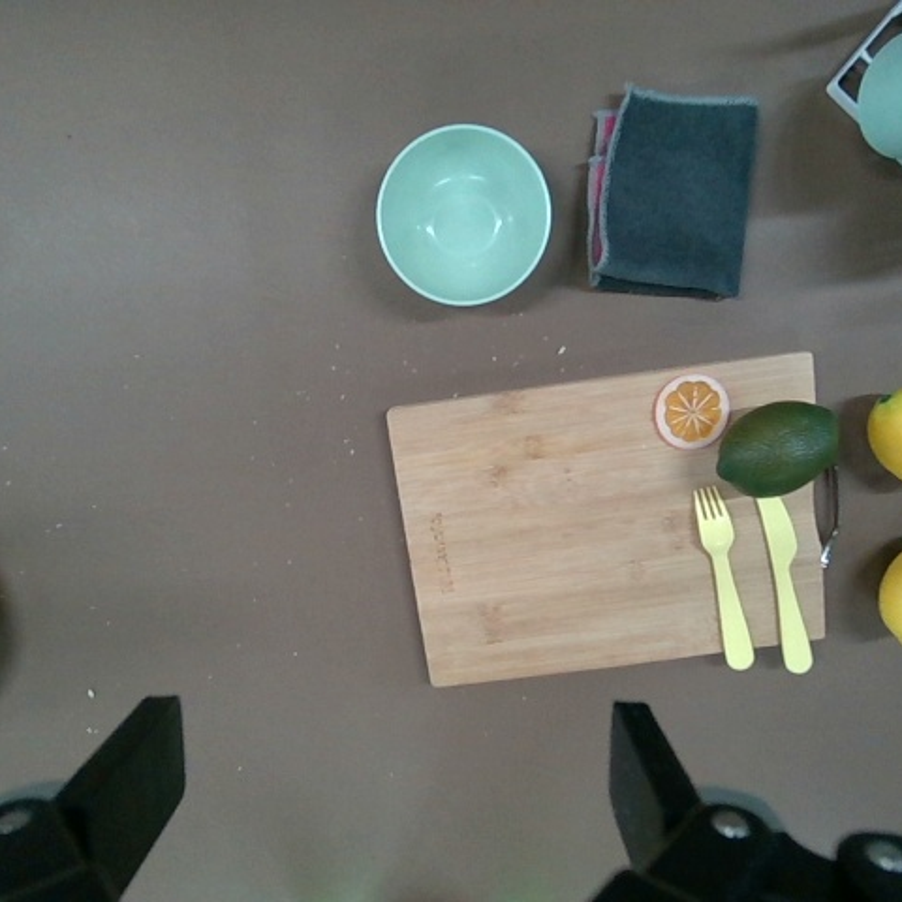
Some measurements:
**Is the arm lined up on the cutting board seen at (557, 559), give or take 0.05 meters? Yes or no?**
No

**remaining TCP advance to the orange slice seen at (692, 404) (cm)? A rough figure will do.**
Close to 40 centimeters.

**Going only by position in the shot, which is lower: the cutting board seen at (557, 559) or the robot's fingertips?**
In the shot, the robot's fingertips appear lower than the cutting board seen at (557, 559).

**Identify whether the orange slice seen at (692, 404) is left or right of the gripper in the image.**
Right for the orange slice seen at (692, 404).

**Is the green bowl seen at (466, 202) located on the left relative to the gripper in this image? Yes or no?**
No

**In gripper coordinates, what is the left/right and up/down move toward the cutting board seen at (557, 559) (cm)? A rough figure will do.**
Shift 10 centimeters right and 7 centimeters down.

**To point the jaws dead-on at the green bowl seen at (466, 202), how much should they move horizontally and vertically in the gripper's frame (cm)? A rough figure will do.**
Move the gripper 3 centimeters right and 20 centimeters up.

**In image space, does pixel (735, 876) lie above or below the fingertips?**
In the 2D image, pixel (735, 876) is below the fingertips.

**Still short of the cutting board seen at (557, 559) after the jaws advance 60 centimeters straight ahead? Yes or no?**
No

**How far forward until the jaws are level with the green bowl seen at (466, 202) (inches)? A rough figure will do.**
Estimated 16 inches.

